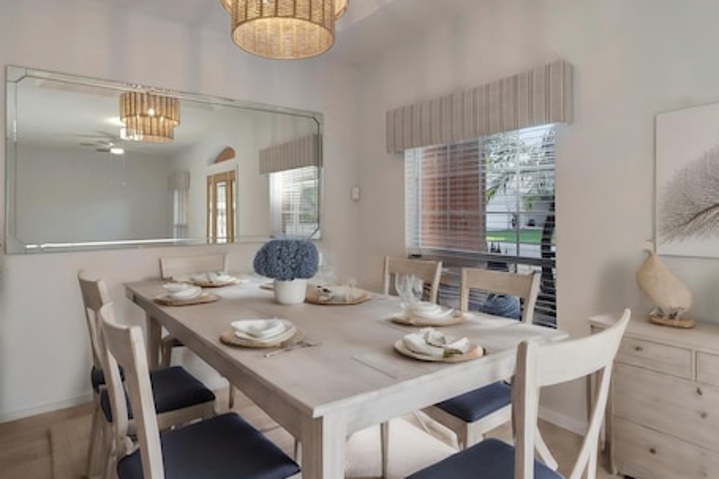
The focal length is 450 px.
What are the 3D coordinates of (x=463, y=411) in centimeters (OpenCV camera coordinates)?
(40, 66, 184)

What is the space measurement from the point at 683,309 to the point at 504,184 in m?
1.28

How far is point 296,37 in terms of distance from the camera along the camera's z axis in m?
2.14

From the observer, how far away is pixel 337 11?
200 centimetres

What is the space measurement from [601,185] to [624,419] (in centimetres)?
119

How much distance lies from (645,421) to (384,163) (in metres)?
2.58

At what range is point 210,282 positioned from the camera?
8.45 feet

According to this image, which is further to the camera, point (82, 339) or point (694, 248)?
point (82, 339)

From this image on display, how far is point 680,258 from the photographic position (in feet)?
7.60

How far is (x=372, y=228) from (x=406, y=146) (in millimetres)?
889

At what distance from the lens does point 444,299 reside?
359 centimetres

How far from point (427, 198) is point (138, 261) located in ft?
7.51

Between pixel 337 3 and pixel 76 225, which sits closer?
pixel 337 3

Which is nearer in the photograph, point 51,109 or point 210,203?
point 51,109

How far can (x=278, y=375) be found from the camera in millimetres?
1238

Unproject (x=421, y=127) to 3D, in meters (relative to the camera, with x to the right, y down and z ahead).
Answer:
(0.47, -0.89, 3.47)

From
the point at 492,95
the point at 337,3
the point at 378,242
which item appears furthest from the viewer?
the point at 378,242

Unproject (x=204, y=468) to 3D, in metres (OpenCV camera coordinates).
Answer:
(-0.46, 0.66, 1.33)

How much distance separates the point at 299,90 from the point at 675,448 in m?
3.39

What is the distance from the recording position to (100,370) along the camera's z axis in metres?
2.00

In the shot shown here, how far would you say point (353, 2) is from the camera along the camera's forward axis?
319 centimetres

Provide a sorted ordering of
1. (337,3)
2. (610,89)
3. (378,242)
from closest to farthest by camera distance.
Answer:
(337,3)
(610,89)
(378,242)

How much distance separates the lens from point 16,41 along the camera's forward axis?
254 cm
